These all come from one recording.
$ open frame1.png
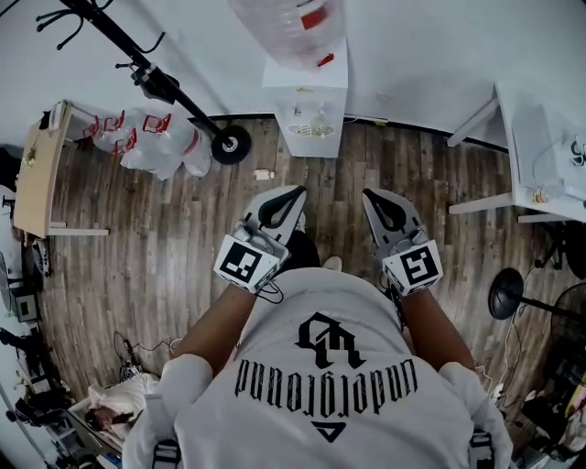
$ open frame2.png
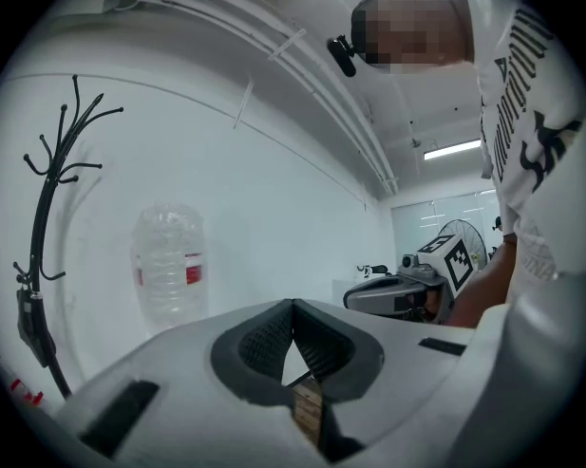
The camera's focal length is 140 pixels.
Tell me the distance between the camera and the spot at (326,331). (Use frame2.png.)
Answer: Roughly 68 mm
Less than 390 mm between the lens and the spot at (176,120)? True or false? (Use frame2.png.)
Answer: False
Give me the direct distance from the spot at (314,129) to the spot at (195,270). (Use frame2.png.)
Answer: Roughly 2037 mm
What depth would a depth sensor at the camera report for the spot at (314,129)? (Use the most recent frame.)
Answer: Roughly 1629 mm
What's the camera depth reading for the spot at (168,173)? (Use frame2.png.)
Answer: Roughly 564 mm
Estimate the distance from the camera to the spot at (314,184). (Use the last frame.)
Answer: Roughly 1434 mm
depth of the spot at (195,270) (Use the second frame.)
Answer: Roughly 437 mm
